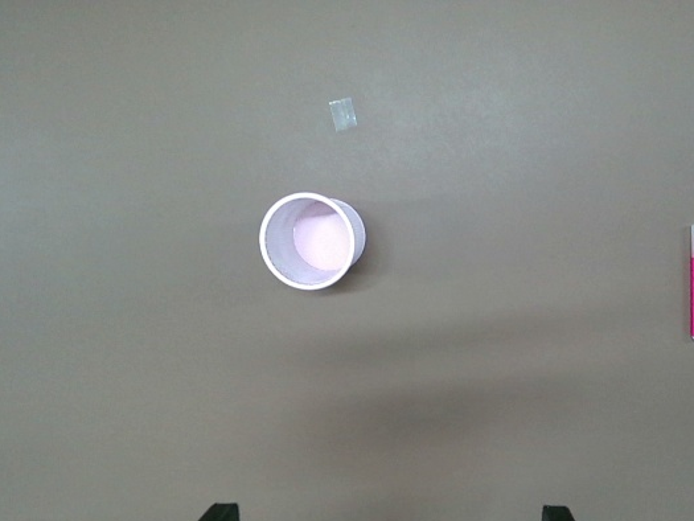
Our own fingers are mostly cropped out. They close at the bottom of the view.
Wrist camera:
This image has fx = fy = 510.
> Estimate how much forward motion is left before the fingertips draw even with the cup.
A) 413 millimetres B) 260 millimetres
A
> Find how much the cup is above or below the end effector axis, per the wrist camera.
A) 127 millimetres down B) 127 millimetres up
B
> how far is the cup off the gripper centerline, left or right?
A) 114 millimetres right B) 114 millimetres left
B
